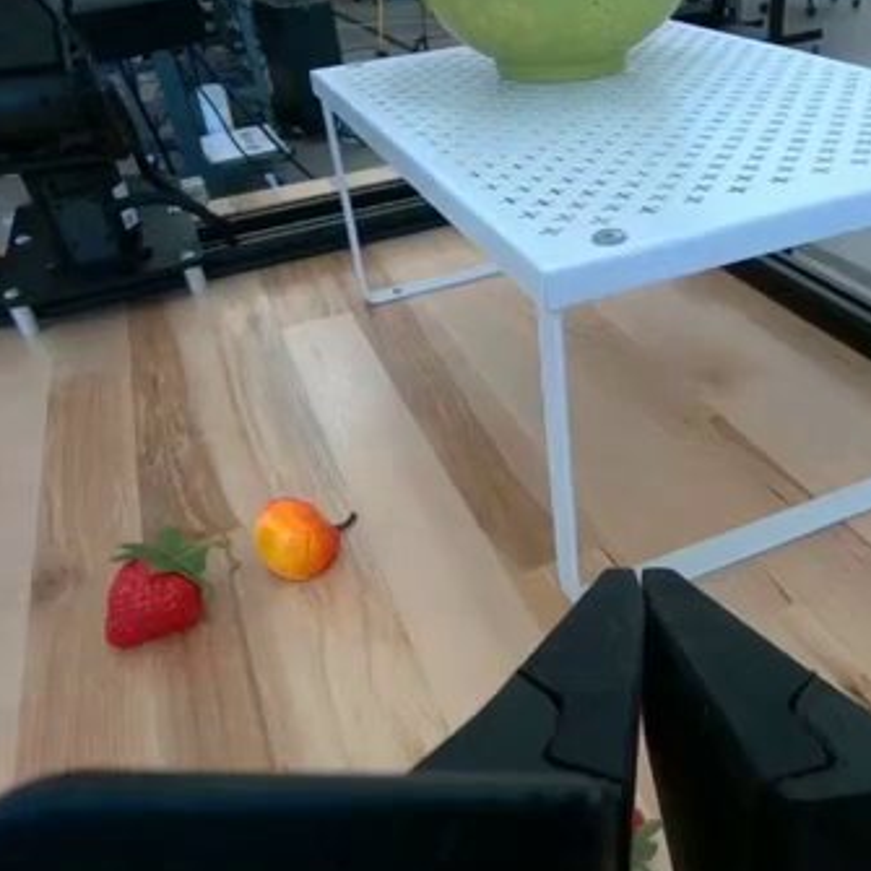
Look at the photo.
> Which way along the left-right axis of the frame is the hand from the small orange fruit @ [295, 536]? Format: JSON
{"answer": "right"}
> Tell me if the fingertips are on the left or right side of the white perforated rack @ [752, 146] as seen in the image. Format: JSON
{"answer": "left"}
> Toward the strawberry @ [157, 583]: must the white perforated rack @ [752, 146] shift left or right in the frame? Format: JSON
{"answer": "left"}
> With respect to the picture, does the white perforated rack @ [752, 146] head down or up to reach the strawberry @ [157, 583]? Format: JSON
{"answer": "down"}
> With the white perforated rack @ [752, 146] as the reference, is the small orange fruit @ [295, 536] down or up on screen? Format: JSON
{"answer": "down"}
